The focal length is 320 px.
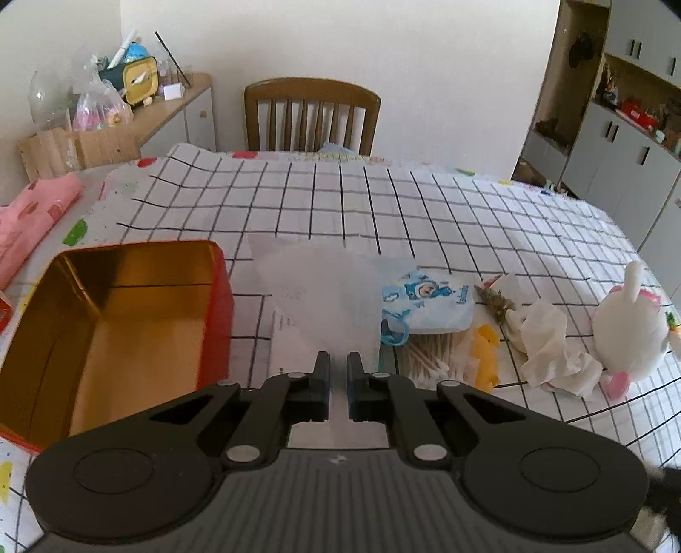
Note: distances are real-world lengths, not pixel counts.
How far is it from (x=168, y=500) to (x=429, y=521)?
4.6 centimetres

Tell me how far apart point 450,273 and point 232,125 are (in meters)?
1.039

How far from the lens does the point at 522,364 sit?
0.840 ft

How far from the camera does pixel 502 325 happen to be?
286mm

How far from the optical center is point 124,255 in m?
0.237

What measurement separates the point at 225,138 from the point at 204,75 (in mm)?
270

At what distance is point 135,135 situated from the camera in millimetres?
468

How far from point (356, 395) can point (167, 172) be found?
0.439 metres

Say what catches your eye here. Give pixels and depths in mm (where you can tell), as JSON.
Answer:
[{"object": "checked tablecloth", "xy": [426, 213], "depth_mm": 409}, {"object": "thin translucent white sheet", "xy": [319, 294]}, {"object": "cluttered sideboard", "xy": [170, 106], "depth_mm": 658}, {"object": "wooden chair", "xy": [312, 90], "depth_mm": 891}, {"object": "blue cartoon packet", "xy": [430, 303], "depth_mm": 250}, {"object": "pink cloth", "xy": [30, 220]}]

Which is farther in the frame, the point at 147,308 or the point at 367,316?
the point at 147,308

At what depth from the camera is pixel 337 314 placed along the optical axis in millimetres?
156

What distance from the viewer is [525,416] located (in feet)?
0.226

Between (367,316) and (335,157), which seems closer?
(367,316)

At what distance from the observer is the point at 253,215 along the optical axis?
1.226 ft

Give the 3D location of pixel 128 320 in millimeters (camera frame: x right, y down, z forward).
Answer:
(-206, 36, 265)

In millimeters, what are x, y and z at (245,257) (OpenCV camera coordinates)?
(-95, -27, 322)

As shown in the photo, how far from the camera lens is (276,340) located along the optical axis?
0.234 m

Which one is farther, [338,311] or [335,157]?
[335,157]
